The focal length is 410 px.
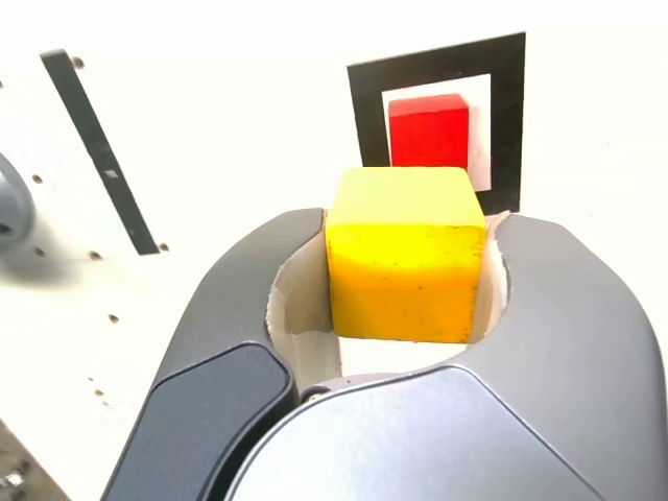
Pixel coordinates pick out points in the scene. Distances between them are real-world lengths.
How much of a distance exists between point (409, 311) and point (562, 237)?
39mm

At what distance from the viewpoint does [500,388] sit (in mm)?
58

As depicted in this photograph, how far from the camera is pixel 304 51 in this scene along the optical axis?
23.4 cm

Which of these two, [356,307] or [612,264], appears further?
[612,264]

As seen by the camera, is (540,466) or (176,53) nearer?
(540,466)

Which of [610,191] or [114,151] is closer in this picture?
[610,191]

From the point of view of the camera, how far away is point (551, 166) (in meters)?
0.248

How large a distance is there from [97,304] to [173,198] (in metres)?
0.143

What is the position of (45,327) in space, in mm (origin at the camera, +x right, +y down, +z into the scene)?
(-272, 73, 385)

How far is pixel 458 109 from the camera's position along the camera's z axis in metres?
0.203

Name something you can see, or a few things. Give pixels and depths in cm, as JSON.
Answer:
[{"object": "slanted dark strip", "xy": [102, 150], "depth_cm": 28.3}]

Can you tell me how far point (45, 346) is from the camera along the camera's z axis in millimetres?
400

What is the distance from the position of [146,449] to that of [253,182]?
235 millimetres

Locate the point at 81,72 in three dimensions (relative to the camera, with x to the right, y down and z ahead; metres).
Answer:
(-0.159, -0.114, 0.257)

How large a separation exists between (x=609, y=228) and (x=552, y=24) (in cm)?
13.3

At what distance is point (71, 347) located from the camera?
39.4cm

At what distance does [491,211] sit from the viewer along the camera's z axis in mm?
268

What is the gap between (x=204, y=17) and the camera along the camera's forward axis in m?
0.232
